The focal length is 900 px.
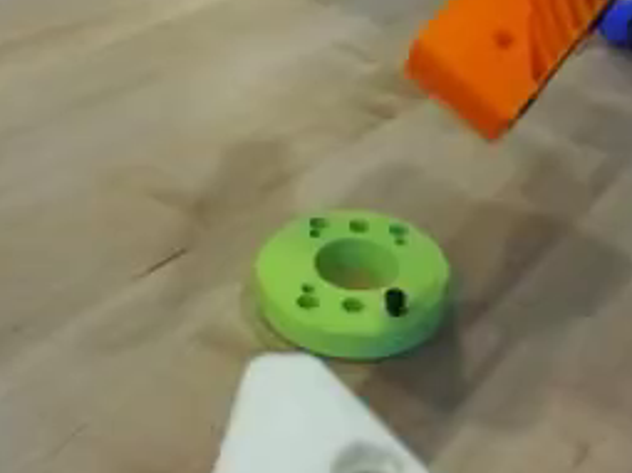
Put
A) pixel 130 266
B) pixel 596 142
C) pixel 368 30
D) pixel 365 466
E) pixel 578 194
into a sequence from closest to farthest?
1. pixel 365 466
2. pixel 130 266
3. pixel 578 194
4. pixel 596 142
5. pixel 368 30

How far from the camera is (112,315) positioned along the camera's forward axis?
41.0 centimetres

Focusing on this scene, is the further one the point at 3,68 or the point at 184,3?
the point at 184,3

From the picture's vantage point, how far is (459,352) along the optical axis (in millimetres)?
398

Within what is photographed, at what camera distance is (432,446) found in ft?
1.165

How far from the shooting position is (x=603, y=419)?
0.367 meters

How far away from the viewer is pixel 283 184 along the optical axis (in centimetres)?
49.7

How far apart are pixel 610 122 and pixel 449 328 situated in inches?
9.48

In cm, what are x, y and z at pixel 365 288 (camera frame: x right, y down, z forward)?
(2.4, 2.4, 42.5)

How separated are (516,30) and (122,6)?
1.431 feet

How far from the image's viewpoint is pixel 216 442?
1.169 feet

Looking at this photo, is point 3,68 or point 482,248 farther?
point 3,68

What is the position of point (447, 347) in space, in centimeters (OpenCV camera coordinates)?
(5.9, 5.0, 39.9)

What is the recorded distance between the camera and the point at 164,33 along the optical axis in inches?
24.85

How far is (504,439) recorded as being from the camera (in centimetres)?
35.8

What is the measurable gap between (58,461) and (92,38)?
344mm

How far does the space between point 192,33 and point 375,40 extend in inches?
4.87

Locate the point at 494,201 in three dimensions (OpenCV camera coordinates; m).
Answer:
(0.099, -0.019, 0.495)

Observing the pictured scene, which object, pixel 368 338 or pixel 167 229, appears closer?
pixel 368 338

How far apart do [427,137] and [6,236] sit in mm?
236

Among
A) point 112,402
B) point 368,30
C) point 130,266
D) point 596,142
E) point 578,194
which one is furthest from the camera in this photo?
point 368,30

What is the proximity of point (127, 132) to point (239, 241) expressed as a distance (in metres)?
0.115

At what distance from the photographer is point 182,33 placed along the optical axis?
0.633 metres
